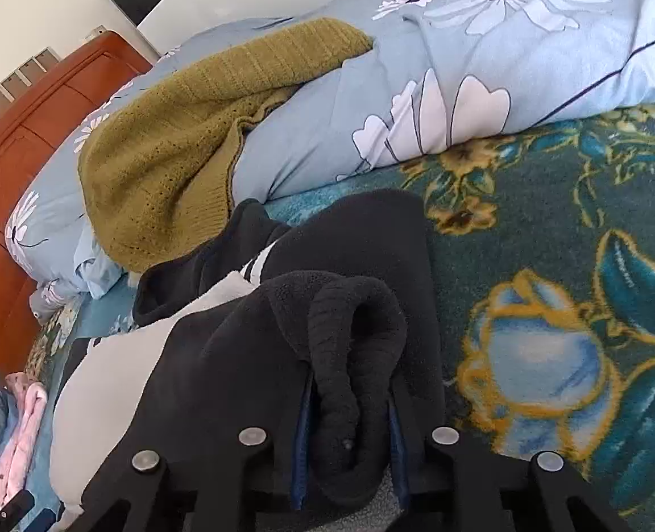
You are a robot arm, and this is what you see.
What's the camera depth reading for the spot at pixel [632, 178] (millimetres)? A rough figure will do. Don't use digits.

one hundred thirty-three millimetres

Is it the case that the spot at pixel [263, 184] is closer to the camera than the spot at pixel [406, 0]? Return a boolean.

true

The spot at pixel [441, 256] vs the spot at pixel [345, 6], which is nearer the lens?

the spot at pixel [441, 256]

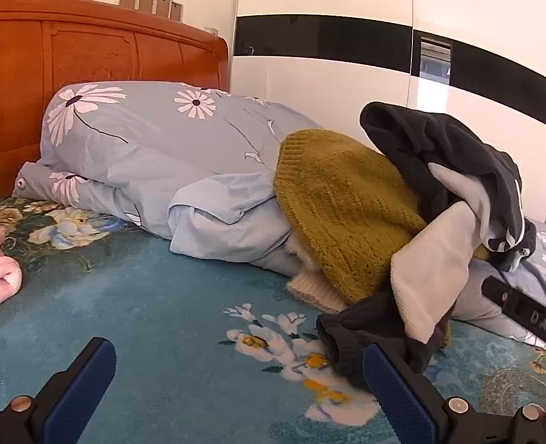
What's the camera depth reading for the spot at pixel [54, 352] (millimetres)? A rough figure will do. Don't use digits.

two hundred ten millimetres

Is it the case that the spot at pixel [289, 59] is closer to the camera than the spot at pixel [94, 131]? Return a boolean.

false

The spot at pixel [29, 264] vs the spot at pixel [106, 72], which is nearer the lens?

the spot at pixel [29, 264]

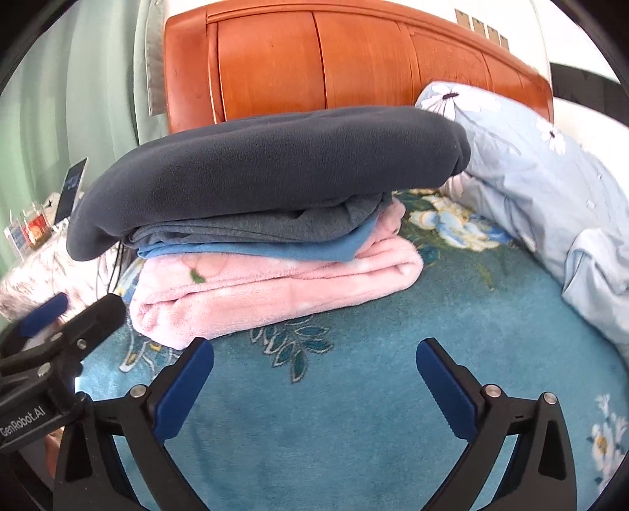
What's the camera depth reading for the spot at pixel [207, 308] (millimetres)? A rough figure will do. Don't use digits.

one hundred seventy-six millimetres

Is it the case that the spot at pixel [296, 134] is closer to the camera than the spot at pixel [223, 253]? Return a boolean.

true

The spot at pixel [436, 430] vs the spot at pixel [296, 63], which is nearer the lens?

the spot at pixel [436, 430]

